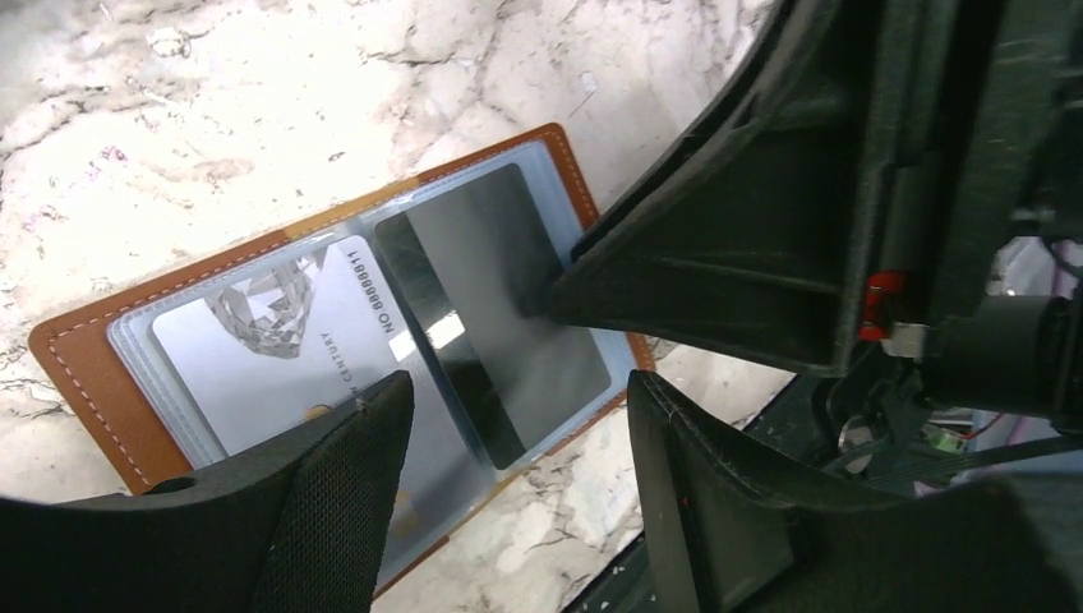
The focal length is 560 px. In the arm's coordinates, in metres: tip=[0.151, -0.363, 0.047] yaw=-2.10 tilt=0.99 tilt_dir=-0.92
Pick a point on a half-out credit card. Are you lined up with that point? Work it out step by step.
Half-out credit card: at (295, 337)
Spot straight below the gripper: (480, 374)
Offset right in the picture: about -0.052 m
Offset up in the picture: about 0.012 m
Picture right, in the arm's axes = (cos(yaw), sin(yaw)) = (cos(-2.10), sin(-2.10)) = (-0.505, -0.863)
Picture up, in the arm's axes = (-sin(yaw), cos(yaw)) = (0.863, -0.505)
Move = offset right * picture right + offset up * picture up = -0.052 * (-0.505, -0.863) + 0.012 * (0.863, -0.505) = (0.037, 0.039) m
New position = tip + move = (0.151, -0.363) + (0.037, 0.039) = (0.188, -0.324) m
Length of the move = sqrt(0.037^2 + 0.039^2) = 0.054 m
Lined up (within 0.02 m)? 0.054 >= 0.02, so no
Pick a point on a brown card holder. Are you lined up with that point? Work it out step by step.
Brown card holder: at (77, 356)
Spot straight below the gripper: (480, 374)
Offset right in the picture: about -0.098 m
Offset up in the picture: about 0.009 m
Picture right, in the arm's axes = (cos(yaw), sin(yaw)) = (cos(-2.10), sin(-2.10)) = (-0.505, -0.863)
Picture up, in the arm's axes = (-sin(yaw), cos(yaw)) = (0.863, -0.505)
Move = offset right * picture right + offset up * picture up = -0.098 * (-0.505, -0.863) + 0.009 * (0.863, -0.505) = (0.057, 0.080) m
New position = tip + move = (0.151, -0.363) + (0.057, 0.080) = (0.208, -0.283) m
Length of the move = sqrt(0.057^2 + 0.080^2) = 0.098 m
Lined up (within 0.02 m)? 0.098 >= 0.02, so no
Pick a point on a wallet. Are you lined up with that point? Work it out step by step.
Wallet: at (400, 284)
Spot straight below the gripper: (480, 374)
Offset right in the picture: about -0.025 m
Offset up in the picture: about 0.027 m
Picture right, in the arm's axes = (cos(yaw), sin(yaw)) = (cos(-2.10), sin(-2.10)) = (-0.505, -0.863)
Picture up, in the arm's axes = (-sin(yaw), cos(yaw)) = (0.863, -0.505)
Move = offset right * picture right + offset up * picture up = -0.025 * (-0.505, -0.863) + 0.027 * (0.863, -0.505) = (0.036, 0.008) m
New position = tip + move = (0.151, -0.363) + (0.036, 0.008) = (0.187, -0.355) m
Length of the move = sqrt(0.036^2 + 0.008^2) = 0.037 m
Lined up (within 0.02 m)? 0.037 >= 0.02, so no
